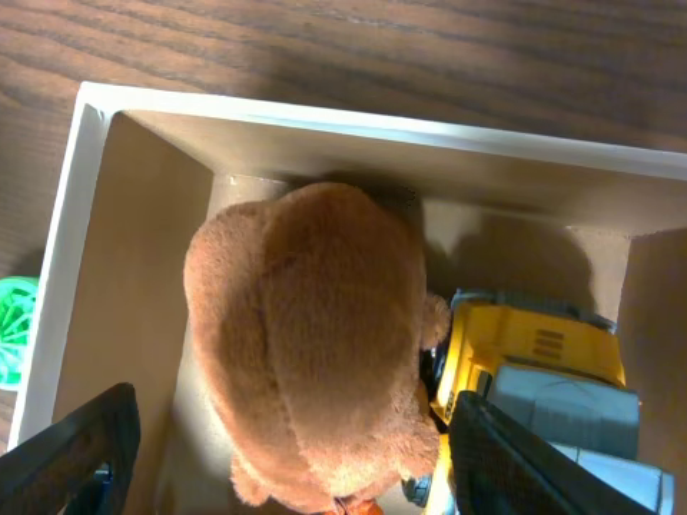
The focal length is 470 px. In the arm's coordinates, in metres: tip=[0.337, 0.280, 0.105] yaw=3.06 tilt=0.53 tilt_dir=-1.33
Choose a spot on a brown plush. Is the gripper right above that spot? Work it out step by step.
Brown plush: pixel (317, 316)
Spot straight below the gripper: (311, 394)
Gap right in the picture ~ 0.002 m
Gap up in the picture ~ 0.021 m
Picture right, in the arm's axes = (cos(yaw), sin(yaw)) = (cos(3.06), sin(3.06)) = (-0.997, 0.082)
Picture up, in the arm's axes = (-sin(yaw), cos(yaw)) = (-0.082, -0.997)
Move = gap right * picture right + gap up * picture up = 0.002 * (-0.997, 0.082) + 0.021 * (-0.082, -0.997) = (-0.004, -0.021) m
Target = tip + move = (0.337, 0.280) + (-0.004, -0.021) = (0.333, 0.259) m
Distance to move = sqrt((-0.004)**2 + (-0.021)**2) = 0.021 m
Lined up (within 0.02 m)? 0.021 >= 0.02, so no
